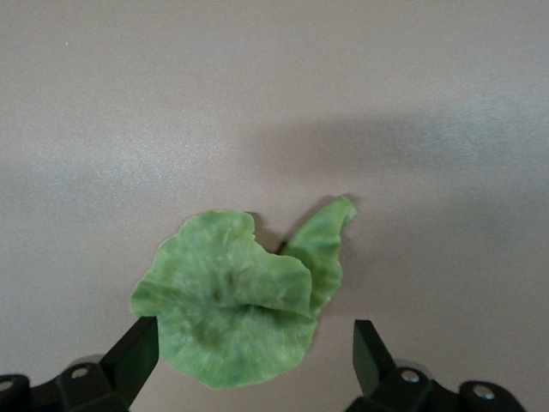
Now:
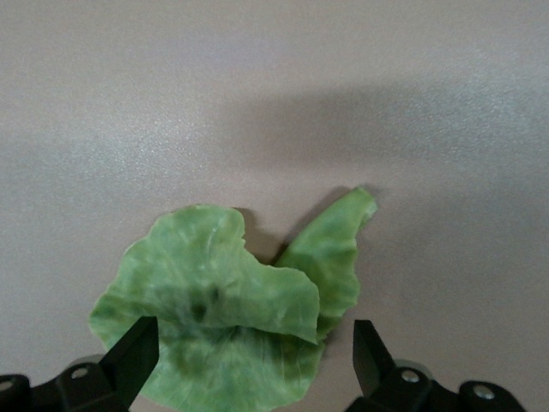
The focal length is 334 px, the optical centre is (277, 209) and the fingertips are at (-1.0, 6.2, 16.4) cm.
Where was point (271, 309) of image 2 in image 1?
[274, 290]
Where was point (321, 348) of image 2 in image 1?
[314, 324]
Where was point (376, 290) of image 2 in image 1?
[357, 277]
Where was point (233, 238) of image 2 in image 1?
[245, 234]
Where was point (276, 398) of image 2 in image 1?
[278, 366]
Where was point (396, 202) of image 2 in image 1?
[372, 208]
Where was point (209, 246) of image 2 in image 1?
[226, 242]
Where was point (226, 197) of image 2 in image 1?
[240, 204]
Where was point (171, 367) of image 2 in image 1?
[194, 340]
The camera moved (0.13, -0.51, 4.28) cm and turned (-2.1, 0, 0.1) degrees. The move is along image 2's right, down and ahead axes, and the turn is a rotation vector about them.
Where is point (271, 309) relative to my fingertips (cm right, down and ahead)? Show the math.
In image 1: (274, 290)
Lens distortion: small
Corrected for the turn = (274, 290) rotated by (2.1, 0, -0.1) degrees = (274, 277)
Shift in y = 277 - 309 = -32 px
Pixels from centre = 277 - 209 = 68 px
Depth = (focal length × move down - pixels from centre × move ahead) / shift = (334 × (-0.51) - 68 × 4.28) / (-32) = (-170.34 - 291.04) / (-32) = -461.38 / (-32) = 14.4 cm
Right of the camera = (x - centre x) × depth / focal length = (271 - 277) × 14.4 / 334 = -0.3 cm
Down from the camera = (y - centre y) × depth / focal length = (309 - 209) × 14.4 / 334 = 4.3 cm
From the fingertips = (right, down, depth) - fingertips = (-0.3, 4.3, 14.4) - (-1.0, 6.2, 16.4) = (0.7, -1.9, -2.0) cm
Between the fingers? no
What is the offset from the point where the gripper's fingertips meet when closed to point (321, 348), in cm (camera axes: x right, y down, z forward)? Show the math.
In image 1: (314, 324)
Lens distortion: small
Corrected for the turn = (314, 324) rotated by (2.1, 0, -0.1) degrees = (314, 310)
Shift in y = 310 - 348 = -38 px
Pixels from centre = 310 - 209 = 101 px
Depth = (focal length × move down - pixels from centre × move ahead) / shift = (334 × (-0.51) - 101 × 4.28) / (-38) = (-170.34 - 432.28) / (-38) = -602.62 / (-38) = 15.9 cm
Right of the camera = (x - centre x) × depth / focal length = (321 - 277) × 15.9 / 334 = 2.1 cm
Down from the camera = (y - centre y) × depth / focal length = (348 - 209) × 15.9 / 334 = 6.6 cm
From the fingertips = (right, down, depth) - fingertips = (2.1, 6.6, 15.9) - (-1.0, 6.2, 16.4) = (3.1, 0.4, -0.5) cm
Between the fingers? maybe
